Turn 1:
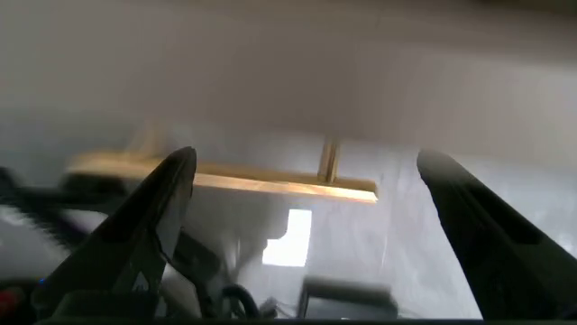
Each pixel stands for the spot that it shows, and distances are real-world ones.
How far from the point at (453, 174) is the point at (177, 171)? 9.8 cm
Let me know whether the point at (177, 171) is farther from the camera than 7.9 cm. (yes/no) Yes
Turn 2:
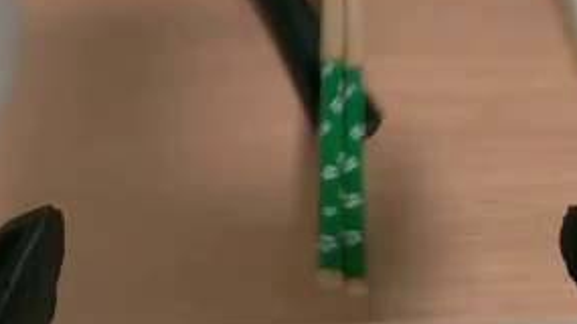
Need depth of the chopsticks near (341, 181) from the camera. 18.9 cm
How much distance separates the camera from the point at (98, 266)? 19.0 cm
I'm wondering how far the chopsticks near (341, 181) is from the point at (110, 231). 7.0 cm
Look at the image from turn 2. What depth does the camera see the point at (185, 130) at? 21.1 cm
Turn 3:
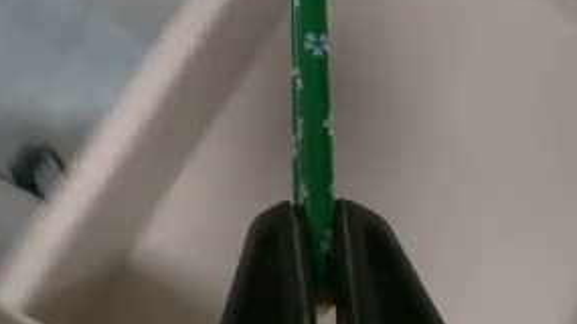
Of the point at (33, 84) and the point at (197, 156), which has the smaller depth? The point at (197, 156)
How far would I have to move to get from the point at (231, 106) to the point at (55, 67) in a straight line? 45.8 cm
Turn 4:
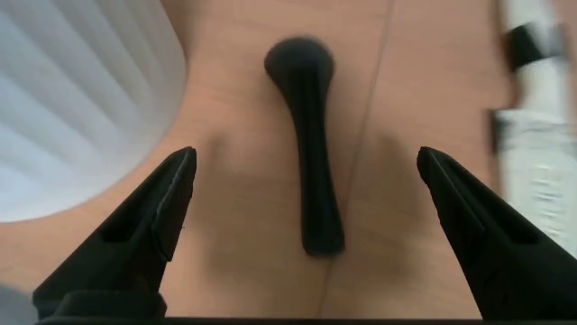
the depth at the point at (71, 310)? 5.8 cm
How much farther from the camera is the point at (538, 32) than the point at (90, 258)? 12.8 cm
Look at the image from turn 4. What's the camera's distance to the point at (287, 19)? 21.3 cm
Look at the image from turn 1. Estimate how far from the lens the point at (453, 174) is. 10.4 cm
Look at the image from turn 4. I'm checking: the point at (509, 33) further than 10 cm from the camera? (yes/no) Yes
